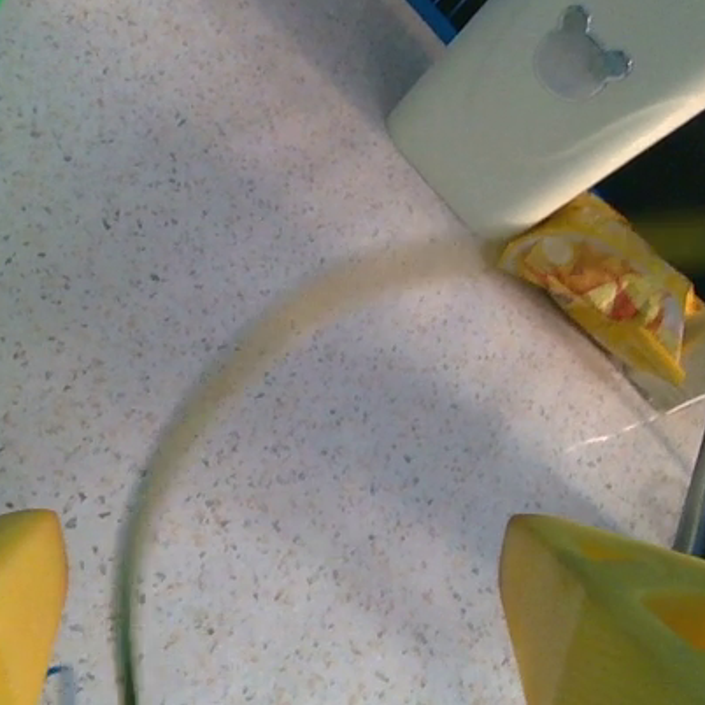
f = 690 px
Question: will need to grip the small yellow packet, how wide is it
A rough figure will do.
Answer: Best guess: 70 mm.

Question: How long is the small yellow packet physically? A rough figure will do.
Answer: It's 110 mm long.

